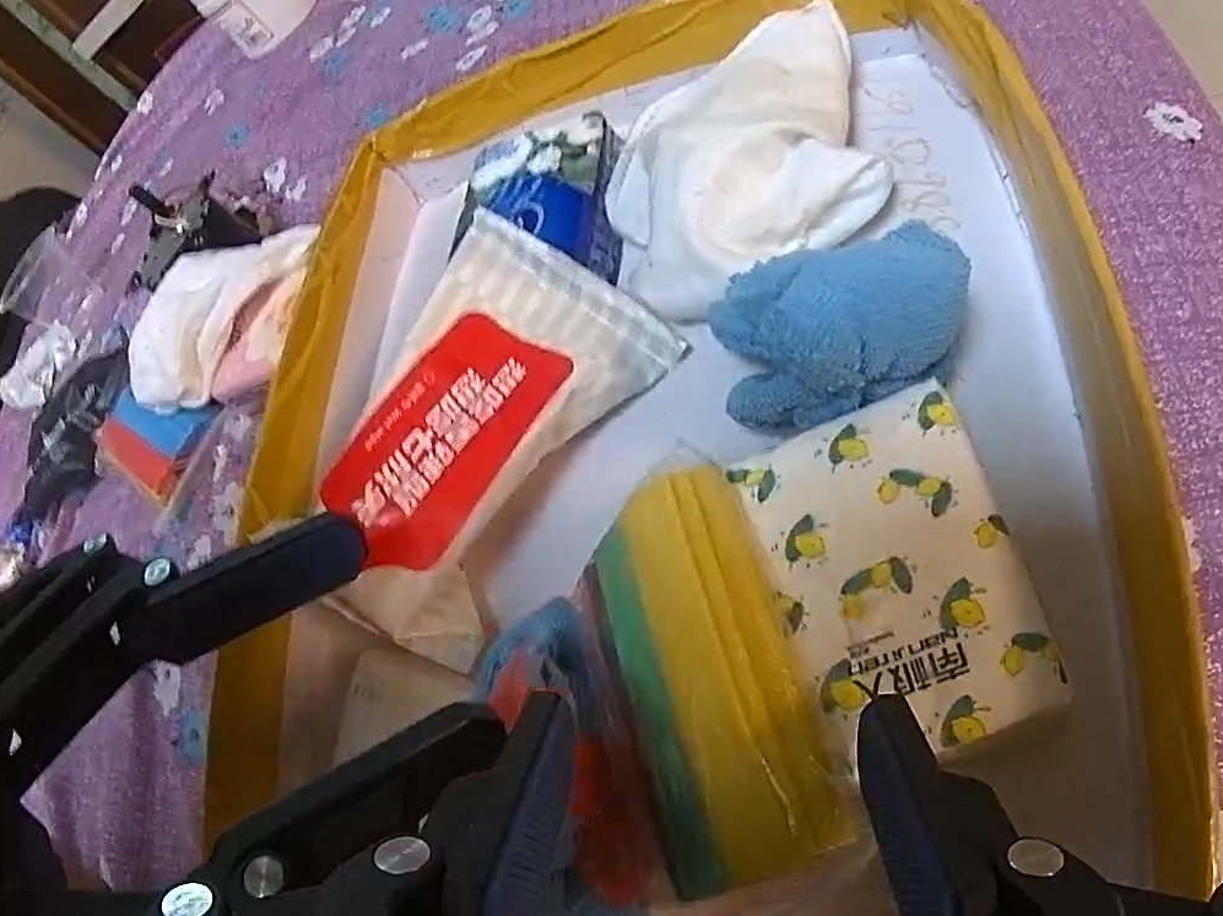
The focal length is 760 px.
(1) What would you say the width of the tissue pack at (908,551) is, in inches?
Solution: 1.9 inches
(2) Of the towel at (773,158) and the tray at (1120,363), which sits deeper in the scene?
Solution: the towel
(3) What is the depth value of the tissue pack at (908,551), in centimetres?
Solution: 14.0 centimetres
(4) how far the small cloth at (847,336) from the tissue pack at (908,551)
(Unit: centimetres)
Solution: 4.4 centimetres
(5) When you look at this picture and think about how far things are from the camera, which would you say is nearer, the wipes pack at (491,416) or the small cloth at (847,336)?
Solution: the small cloth
